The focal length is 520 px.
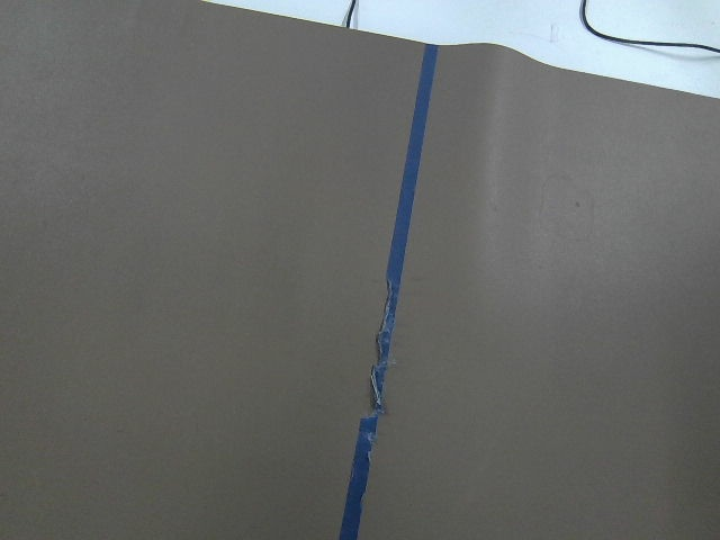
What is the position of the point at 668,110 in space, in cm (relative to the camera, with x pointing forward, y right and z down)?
(40.3, 23.8, -12.5)

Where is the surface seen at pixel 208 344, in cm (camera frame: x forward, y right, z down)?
(32.8, -9.5, 4.5)

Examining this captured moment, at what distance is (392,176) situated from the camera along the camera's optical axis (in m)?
0.372

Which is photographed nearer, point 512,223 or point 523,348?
point 523,348

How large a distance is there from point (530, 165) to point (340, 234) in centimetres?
14.9

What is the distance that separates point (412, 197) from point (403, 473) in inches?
7.14

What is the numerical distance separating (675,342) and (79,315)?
38.6 centimetres

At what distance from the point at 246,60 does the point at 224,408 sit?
25.7 cm

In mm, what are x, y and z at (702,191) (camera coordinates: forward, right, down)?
(382, 251, -60)

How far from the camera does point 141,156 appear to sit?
1.202ft

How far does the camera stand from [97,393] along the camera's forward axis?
0.315 metres

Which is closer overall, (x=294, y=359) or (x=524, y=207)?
(x=294, y=359)

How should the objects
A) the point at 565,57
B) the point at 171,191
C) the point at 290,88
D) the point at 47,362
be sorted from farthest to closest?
the point at 565,57 > the point at 290,88 > the point at 171,191 > the point at 47,362

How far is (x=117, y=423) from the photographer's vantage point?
31.0cm

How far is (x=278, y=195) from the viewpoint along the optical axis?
0.363 meters

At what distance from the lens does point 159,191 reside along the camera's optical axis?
1.176ft

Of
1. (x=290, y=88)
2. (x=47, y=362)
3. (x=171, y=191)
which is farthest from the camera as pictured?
(x=290, y=88)

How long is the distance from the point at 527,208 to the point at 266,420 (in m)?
0.227

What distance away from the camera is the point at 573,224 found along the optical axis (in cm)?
36.8

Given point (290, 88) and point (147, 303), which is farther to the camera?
point (290, 88)

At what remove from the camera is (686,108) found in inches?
15.93

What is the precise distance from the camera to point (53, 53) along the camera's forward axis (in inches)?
15.35

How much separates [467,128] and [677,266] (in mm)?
176
